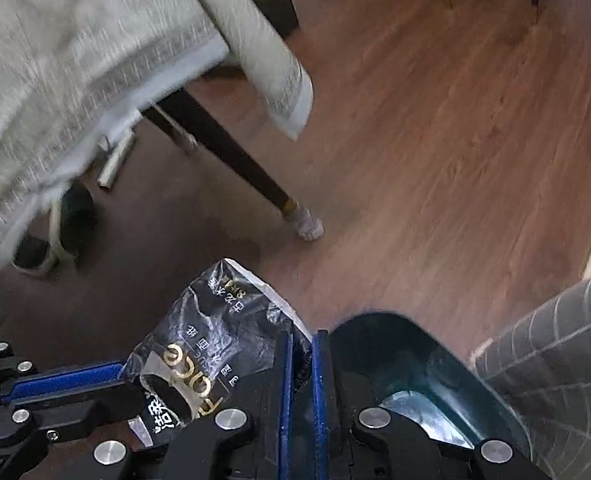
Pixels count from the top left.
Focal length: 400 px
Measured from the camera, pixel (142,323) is 32.3 in away.
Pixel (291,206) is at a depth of 28.0 in.
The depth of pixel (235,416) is 3.1 in.
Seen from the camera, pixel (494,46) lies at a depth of 34.8 in.
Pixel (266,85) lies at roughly 17.2 in from the camera.
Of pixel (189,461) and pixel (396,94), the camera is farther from pixel (396,94).
